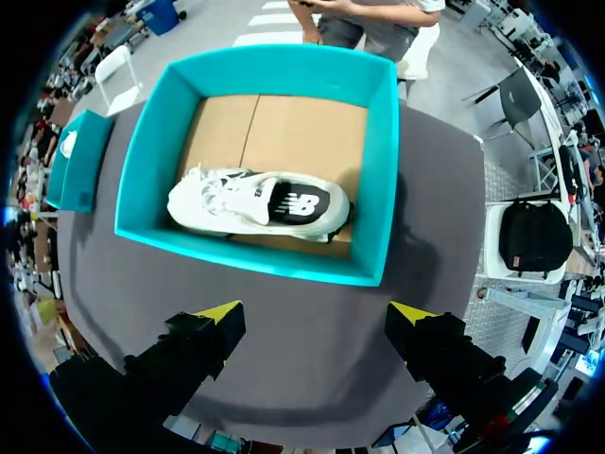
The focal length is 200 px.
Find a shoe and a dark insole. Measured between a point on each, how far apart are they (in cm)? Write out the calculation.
Shoe: at (221, 202), depth: about 22.7 cm
Dark insole: at (297, 203), depth: about 27.8 cm
Gap across the image: about 9.1 cm
Depth gap = 27.8 - 22.7 = 5.1 cm
Distance = sqrt(gap across the image^2 + depth gap^2) = sqrt(9.1^2 + 5.1^2) = 10.4 cm
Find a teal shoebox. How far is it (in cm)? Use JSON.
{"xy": [354, 78], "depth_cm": 23.9}
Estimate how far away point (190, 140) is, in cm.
31.1
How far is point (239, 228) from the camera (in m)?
0.22
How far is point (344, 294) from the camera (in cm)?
33.3
